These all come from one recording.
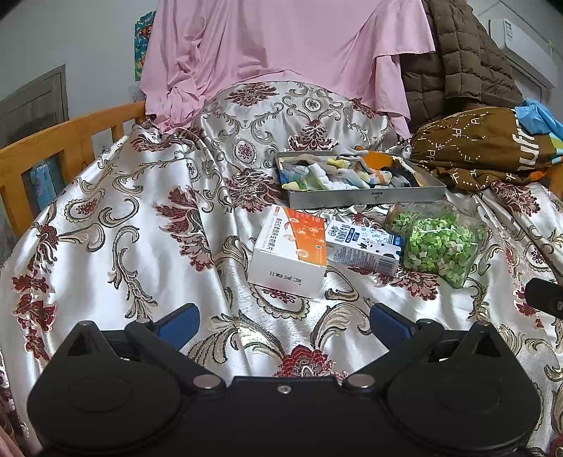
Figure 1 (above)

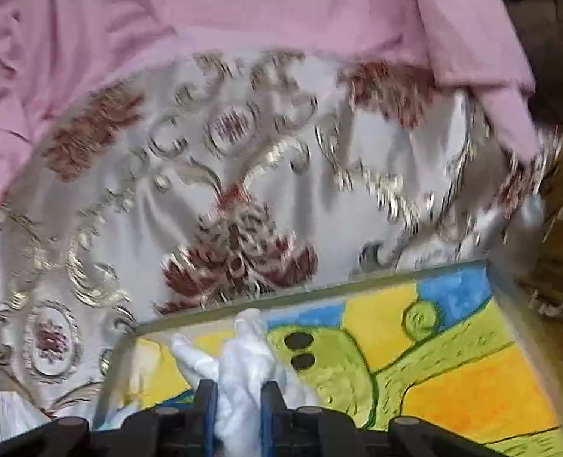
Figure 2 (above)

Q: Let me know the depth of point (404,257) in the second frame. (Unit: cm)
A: approx. 41cm
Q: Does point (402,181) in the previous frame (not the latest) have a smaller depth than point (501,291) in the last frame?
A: no
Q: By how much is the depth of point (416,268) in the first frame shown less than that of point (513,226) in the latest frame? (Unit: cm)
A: 6cm
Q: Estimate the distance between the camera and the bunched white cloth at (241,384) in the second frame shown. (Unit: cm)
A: approx. 13cm
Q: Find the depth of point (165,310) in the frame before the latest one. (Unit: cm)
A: approx. 21cm
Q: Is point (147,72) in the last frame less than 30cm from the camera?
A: no
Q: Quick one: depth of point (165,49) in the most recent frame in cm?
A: approx. 57cm
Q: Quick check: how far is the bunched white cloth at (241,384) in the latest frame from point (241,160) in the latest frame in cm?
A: approx. 34cm
